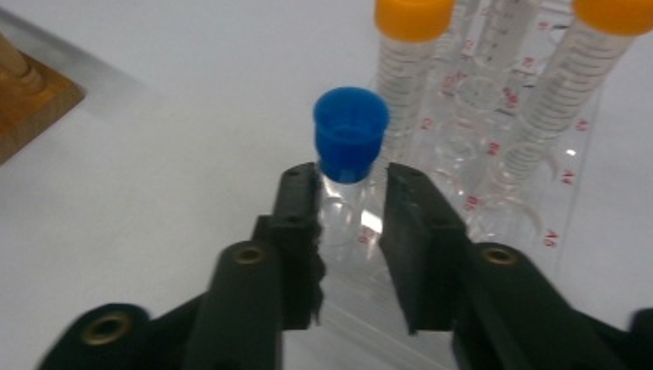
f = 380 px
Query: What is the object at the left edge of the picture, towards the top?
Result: It is a brown wooden object with a flat base.
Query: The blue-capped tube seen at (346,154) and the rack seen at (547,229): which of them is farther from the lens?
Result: the rack
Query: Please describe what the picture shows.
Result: The picture shows a dark two-fingered gripper around a blue-capped clear tube, beside a transparent rack holding orange-capped tubes on a pale surface.
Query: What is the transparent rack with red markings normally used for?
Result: It is normally used to hold tubes upright and keep them organized.
